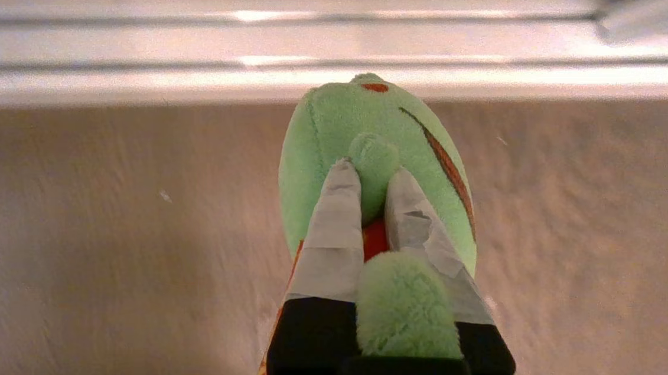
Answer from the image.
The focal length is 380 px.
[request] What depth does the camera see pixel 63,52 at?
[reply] Approximately 37.2 cm.
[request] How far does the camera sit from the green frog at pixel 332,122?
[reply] Close to 16.0 cm.
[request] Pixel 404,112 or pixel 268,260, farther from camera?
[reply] My answer is pixel 268,260.
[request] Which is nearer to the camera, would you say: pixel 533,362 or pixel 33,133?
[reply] Going with pixel 33,133.
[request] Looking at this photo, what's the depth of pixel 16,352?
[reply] It's roughly 50.7 cm from the lens.
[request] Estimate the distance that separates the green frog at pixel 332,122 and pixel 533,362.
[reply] Straight line: 53.7 cm.
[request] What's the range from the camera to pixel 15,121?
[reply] 45.3 cm or so.
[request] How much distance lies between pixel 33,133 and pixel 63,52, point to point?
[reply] They're about 14.4 cm apart.
